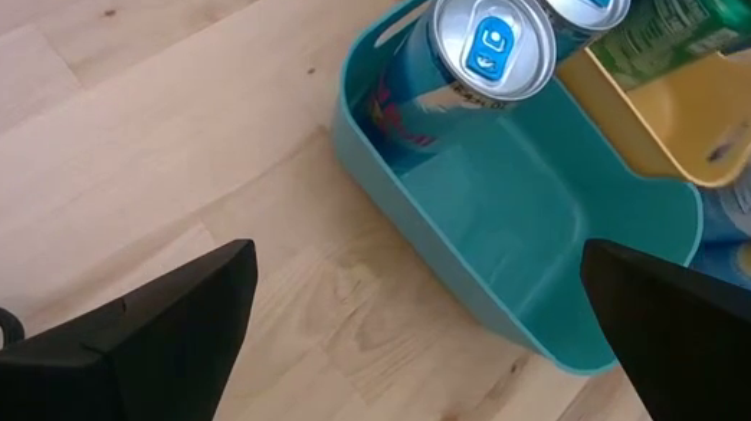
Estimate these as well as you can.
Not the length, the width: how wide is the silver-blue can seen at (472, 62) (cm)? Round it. 5cm
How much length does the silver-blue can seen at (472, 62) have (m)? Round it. 0.10m
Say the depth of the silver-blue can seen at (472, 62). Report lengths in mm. 173mm
